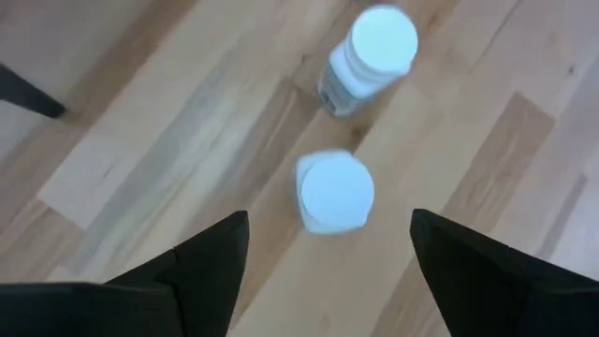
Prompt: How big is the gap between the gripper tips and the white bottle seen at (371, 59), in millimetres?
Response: 104 mm

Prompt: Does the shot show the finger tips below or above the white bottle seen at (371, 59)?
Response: Below

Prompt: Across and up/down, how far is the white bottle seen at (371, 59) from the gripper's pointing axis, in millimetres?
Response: Right: 28 mm / up: 57 mm

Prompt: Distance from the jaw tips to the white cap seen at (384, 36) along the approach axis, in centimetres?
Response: 8.8 cm

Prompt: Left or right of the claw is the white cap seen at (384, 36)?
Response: Right

